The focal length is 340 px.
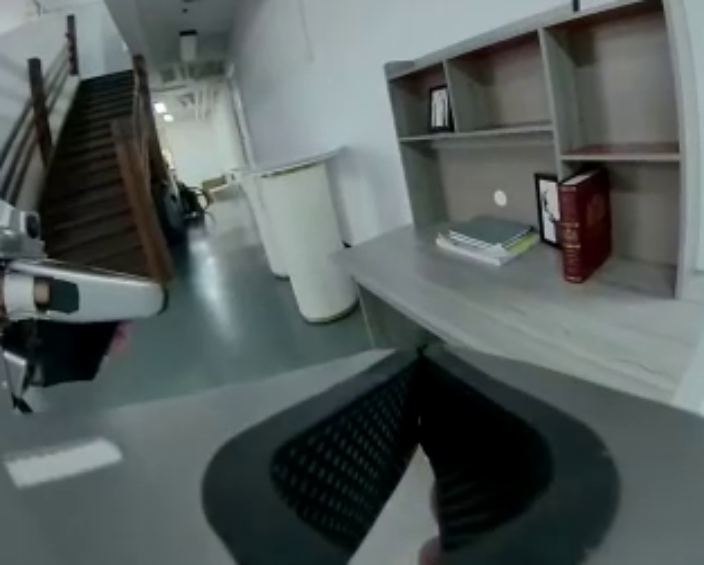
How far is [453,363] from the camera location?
0.329 ft

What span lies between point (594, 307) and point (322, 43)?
5.909 ft

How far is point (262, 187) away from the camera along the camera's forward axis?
1463 millimetres

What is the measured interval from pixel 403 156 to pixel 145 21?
12.501 feet

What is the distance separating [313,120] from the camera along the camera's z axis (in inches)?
80.64

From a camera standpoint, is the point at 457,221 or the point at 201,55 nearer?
the point at 457,221

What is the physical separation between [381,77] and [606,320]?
1.219 metres

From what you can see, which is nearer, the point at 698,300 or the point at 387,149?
the point at 698,300

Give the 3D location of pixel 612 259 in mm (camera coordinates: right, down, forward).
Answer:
(620, -22, 676)

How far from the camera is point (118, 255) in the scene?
2.811 m

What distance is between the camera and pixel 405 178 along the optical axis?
1.161 meters

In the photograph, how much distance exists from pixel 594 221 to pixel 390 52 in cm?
99.9

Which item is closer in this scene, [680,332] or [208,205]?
[680,332]

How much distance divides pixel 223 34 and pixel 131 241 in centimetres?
294.1

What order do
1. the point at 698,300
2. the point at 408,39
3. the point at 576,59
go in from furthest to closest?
the point at 408,39 → the point at 576,59 → the point at 698,300

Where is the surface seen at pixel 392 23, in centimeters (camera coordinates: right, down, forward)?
(11.7, -95.5, 102.3)

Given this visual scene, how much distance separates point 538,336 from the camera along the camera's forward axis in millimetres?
570

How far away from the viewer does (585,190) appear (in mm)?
580

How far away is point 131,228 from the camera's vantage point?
2.951 metres

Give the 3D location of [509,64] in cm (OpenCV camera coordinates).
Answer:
(40.5, -56.5, 70.2)

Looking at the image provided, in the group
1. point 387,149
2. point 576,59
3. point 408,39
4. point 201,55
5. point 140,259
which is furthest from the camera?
point 201,55

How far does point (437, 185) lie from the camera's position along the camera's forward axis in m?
1.199

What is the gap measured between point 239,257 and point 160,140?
2.351m
